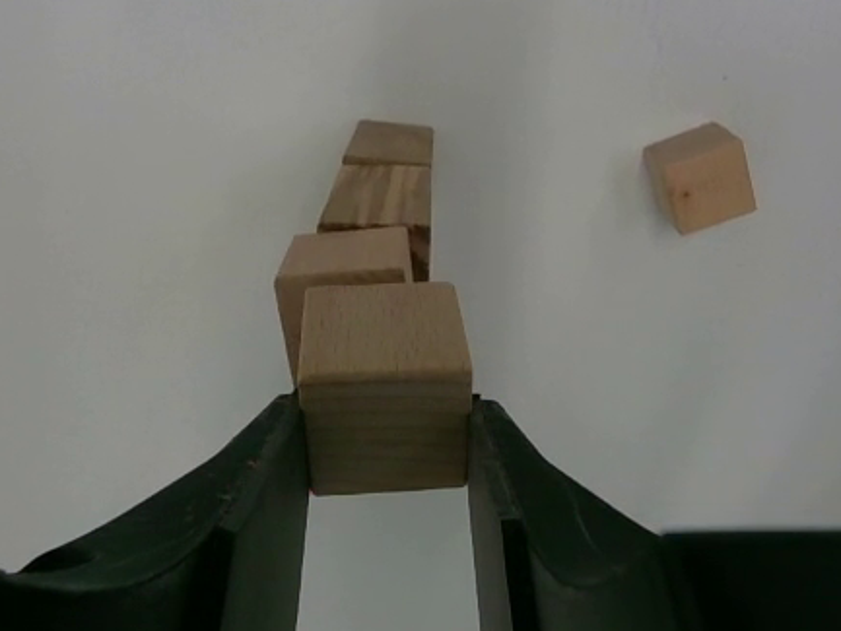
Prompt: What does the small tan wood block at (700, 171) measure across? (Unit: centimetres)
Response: 3.4cm

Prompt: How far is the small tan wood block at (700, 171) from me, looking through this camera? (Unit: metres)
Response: 0.278m

